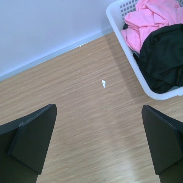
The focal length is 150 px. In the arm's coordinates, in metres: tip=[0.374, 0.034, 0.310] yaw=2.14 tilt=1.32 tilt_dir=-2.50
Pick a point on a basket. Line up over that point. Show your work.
Basket: pixel (176, 93)
Where the gripper would land: (128, 141)
Error right in the picture ≈ 0.119 m
Error up in the picture ≈ 0.083 m
Picture right, in the arm's axes = (cos(yaw), sin(yaw)) = (cos(2.14), sin(2.14)) = (-0.539, 0.842)
Picture up, in the arm's axes = (-sin(yaw), cos(yaw)) = (-0.842, -0.539)
Move = error right × picture right + error up × picture up = 0.119 × (-0.539, 0.842) + 0.083 × (-0.842, -0.539) = (-0.134, 0.055) m
Target = tip + move = (0.374, 0.034) + (-0.134, 0.055) = (0.240, 0.089) m
Length of the move = √((-0.134)² + 0.055²) = 0.145 m
Lined up already (within 0.02 m)? 0.145 ≥ 0.02, so no
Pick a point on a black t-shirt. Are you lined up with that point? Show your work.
Black t-shirt: pixel (180, 53)
Where the gripper would land: (128, 141)
Error right in the picture ≈ 0.148 m
Error up in the picture ≈ 0.188 m
Picture right, in the arm's axes = (cos(yaw), sin(yaw)) = (cos(2.14), sin(2.14)) = (-0.539, 0.842)
Picture up, in the arm's axes = (-sin(yaw), cos(yaw)) = (-0.842, -0.539)
Move = error right × picture right + error up × picture up = 0.148 × (-0.539, 0.842) + 0.188 × (-0.842, -0.539) = (-0.238, 0.023) m
Target = tip + move = (0.374, 0.034) + (-0.238, 0.023) = (0.136, 0.057) m
Length of the move = √((-0.238)² + 0.023²) = 0.239 m
Lined up (within 0.02 m)? 0.239 ≥ 0.02, so no
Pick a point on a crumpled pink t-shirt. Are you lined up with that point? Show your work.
Crumpled pink t-shirt: pixel (157, 19)
Where the gripper would land: (128, 141)
Error right in the picture ≈ 0.112 m
Error up in the picture ≈ 0.310 m
Picture right, in the arm's axes = (cos(yaw), sin(yaw)) = (cos(2.14), sin(2.14)) = (-0.539, 0.842)
Picture up, in the arm's axes = (-sin(yaw), cos(yaw)) = (-0.842, -0.539)
Move = error right × picture right + error up × picture up = 0.112 × (-0.539, 0.842) + 0.310 × (-0.842, -0.539) = (-0.321, -0.073) m
Target = tip + move = (0.374, 0.034) + (-0.321, -0.073) = (0.053, -0.039) m
Length of the move = √((-0.321)² + (-0.073)²) = 0.329 m
Lined up (within 0.02 m)? 0.329 ≥ 0.02, so no
